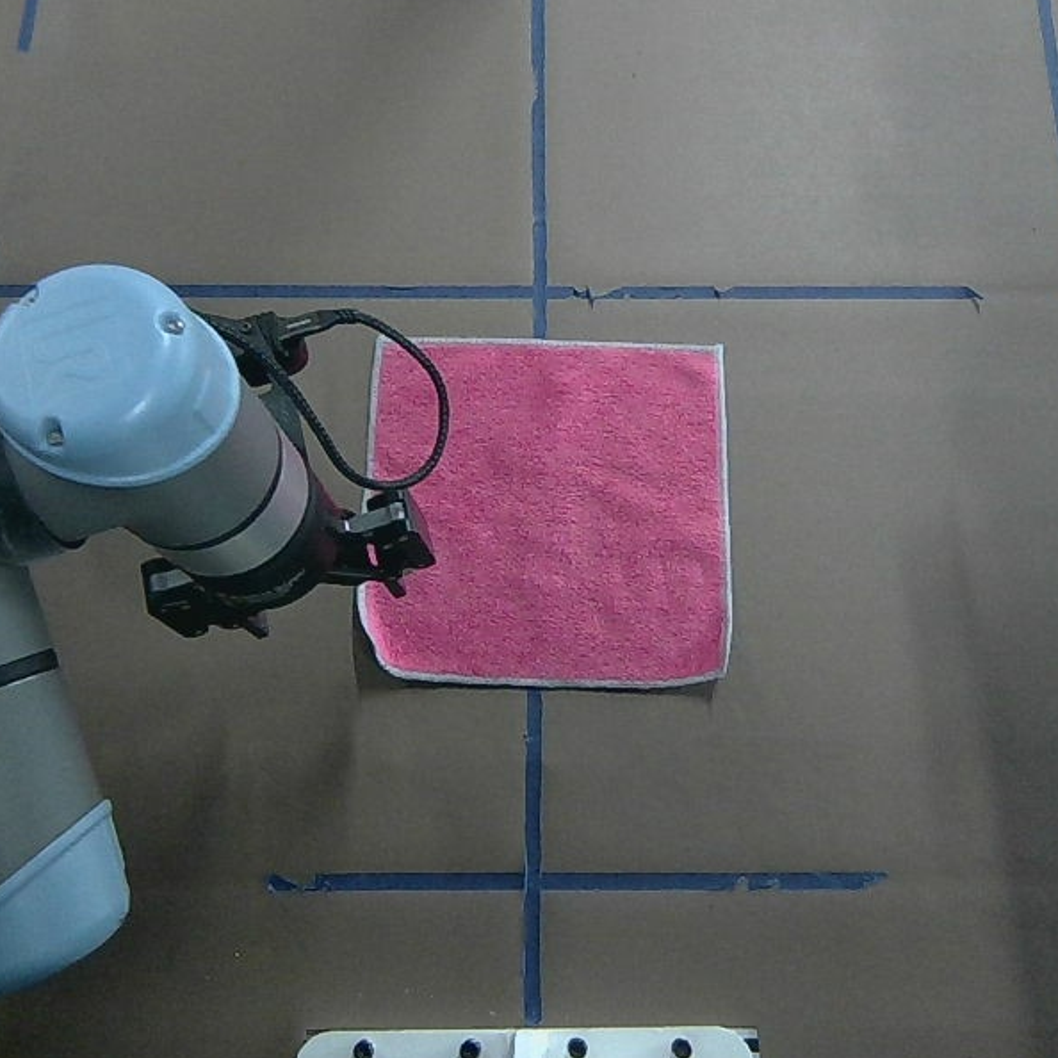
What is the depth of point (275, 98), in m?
0.95
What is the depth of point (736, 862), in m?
0.76
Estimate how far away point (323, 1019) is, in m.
0.73
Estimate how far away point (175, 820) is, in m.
0.77
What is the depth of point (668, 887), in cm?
75.6
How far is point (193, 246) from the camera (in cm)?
90.3
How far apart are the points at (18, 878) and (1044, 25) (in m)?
0.92
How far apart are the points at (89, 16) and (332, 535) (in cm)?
59.2
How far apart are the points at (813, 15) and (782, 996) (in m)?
0.71
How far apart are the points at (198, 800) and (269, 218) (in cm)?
41.5
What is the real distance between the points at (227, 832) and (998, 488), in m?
0.55
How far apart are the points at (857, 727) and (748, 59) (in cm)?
51.5
